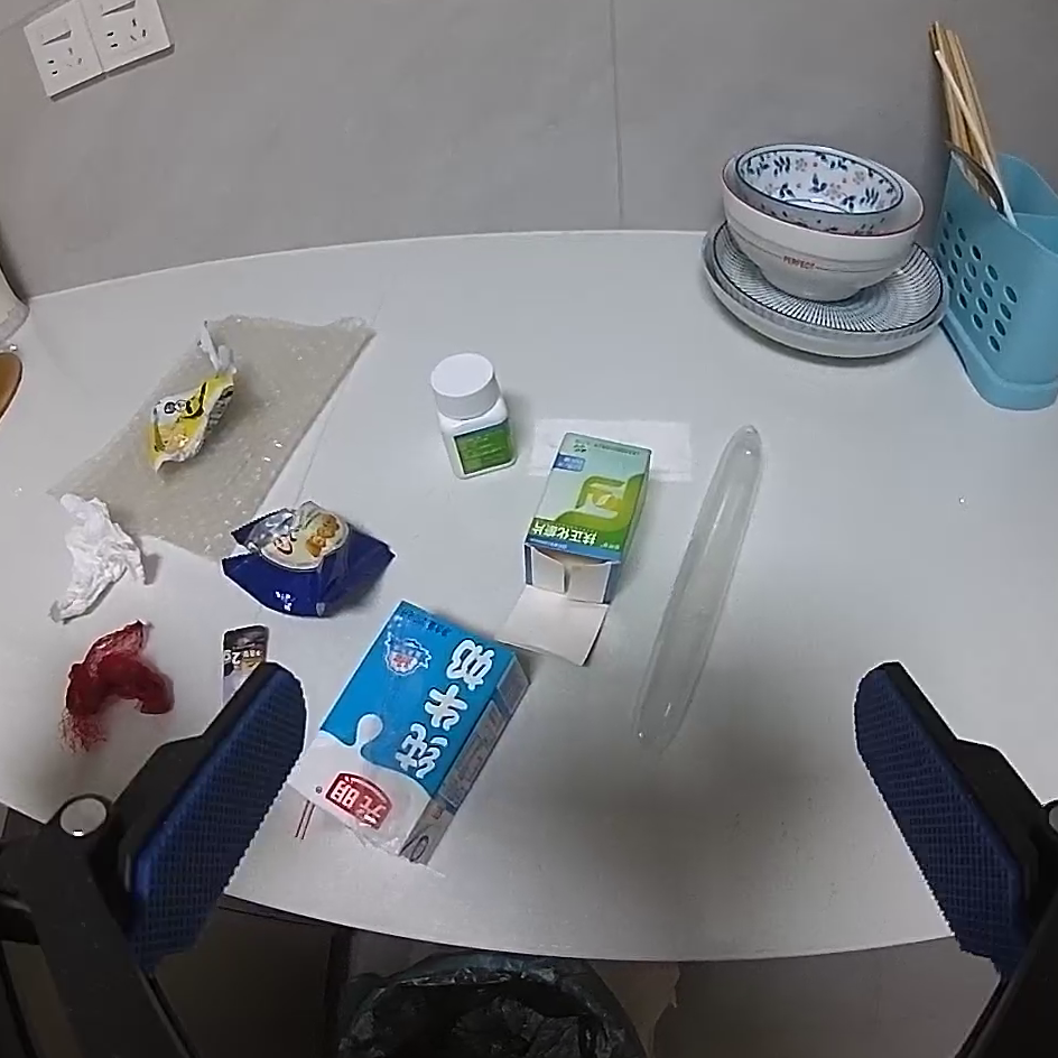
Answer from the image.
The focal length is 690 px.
<question>Estimate how far from the lens the green box is.</question>
<answer>It's roughly 33.7 cm from the lens.</answer>
<question>From end to end, how long is the white pill bottle?</question>
<answer>Around 7.2 cm long.</answer>
<question>Tell me the distance between the camera and the plate.</question>
<answer>42.2 cm, roughly.</answer>
<question>Looking at this photo, what's the depth of the blue utensil holder?</question>
<answer>Roughly 37.3 cm from the viewpoint.</answer>
<question>the white pill bottle, width</question>
<answer>Around 3.8 cm, I'd say.</answer>
<question>Which object lies further away from the lens, the blue milk carton or the white pill bottle?</question>
<answer>The white pill bottle, I'd say.</answer>
<question>How long would a straight line from the green box at (593, 510) to the plate at (835, 330) be?</question>
<answer>About 21.3 cm, straight-line.</answer>
<question>Give me the direct distance from the blue milk carton at (425, 729) to the blue utensil holder at (1019, 291).</question>
<answer>approx 43.0 cm</answer>
